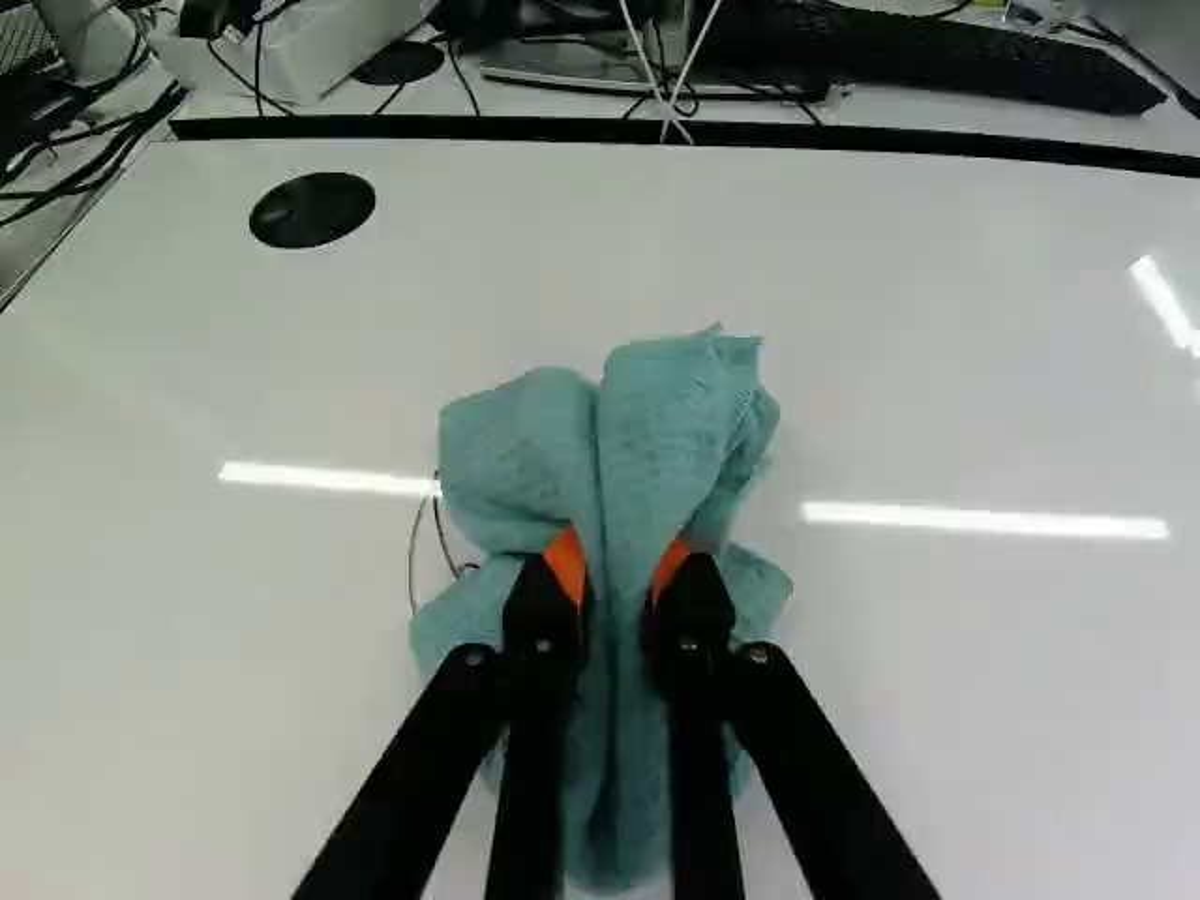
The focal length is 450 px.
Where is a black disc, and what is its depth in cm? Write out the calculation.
Position in the image: (319, 207)
Endpoints: (250, 228), (374, 192)
Apparent size = √((374 - 250)² + (228 - 192)²) = 129 px
Actual size ≈ 8.9 cm
Depth = focal length · actual size / apparent size = 450 · 8.9 / 129 = 31.0 cm
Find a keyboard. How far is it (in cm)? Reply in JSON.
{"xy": [769, 42], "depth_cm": 37.5}
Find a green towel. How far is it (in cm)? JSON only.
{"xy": [644, 458], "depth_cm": 16.3}
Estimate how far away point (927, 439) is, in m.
0.237
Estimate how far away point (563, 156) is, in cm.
35.2
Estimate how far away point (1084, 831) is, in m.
0.156
